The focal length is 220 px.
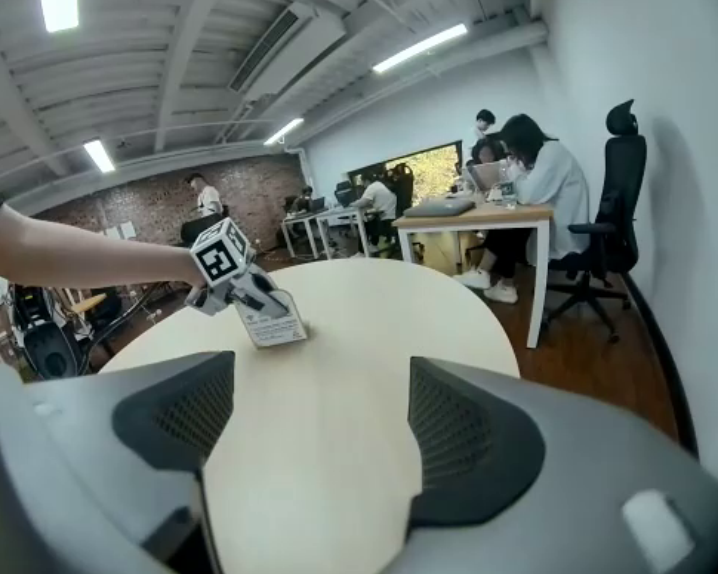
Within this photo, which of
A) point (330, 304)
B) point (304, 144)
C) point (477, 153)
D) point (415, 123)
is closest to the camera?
point (330, 304)

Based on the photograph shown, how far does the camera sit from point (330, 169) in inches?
189.03

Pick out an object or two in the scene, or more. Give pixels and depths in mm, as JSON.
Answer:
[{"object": "tabletop", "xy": [347, 333], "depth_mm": 431}, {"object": "small white printed panel", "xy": [274, 321], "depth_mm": 399}]

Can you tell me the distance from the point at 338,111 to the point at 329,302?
13.430ft

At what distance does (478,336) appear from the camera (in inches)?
13.67

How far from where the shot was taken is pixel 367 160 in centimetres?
420.9

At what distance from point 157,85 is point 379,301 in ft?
10.722

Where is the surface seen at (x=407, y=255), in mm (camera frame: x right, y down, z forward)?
(287, -180, 1303)

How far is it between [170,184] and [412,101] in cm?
468.2

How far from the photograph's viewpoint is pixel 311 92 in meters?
2.961

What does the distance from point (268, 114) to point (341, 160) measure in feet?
6.138

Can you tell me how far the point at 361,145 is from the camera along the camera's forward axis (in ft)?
13.324

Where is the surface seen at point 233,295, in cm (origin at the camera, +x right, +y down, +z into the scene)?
(-19.7, 1.8, 32.1)

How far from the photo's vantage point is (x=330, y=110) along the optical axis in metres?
3.480

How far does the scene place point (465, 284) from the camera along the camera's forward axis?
56.49 inches

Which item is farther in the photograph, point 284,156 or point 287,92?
point 284,156

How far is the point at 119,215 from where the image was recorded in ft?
7.795

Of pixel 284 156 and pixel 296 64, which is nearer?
pixel 296 64
